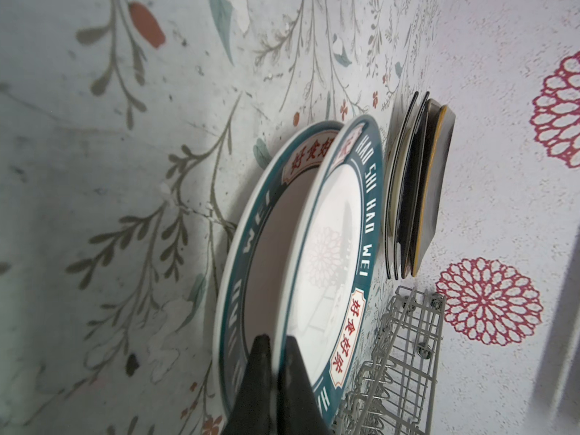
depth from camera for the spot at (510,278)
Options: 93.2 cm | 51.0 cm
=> 51.0 cm
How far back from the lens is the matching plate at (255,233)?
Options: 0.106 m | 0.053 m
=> 0.106 m
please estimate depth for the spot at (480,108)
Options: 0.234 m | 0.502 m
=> 0.502 m
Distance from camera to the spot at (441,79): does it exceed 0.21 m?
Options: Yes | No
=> Yes
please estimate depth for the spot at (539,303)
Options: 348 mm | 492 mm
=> 492 mm
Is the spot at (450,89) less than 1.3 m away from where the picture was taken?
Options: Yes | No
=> Yes
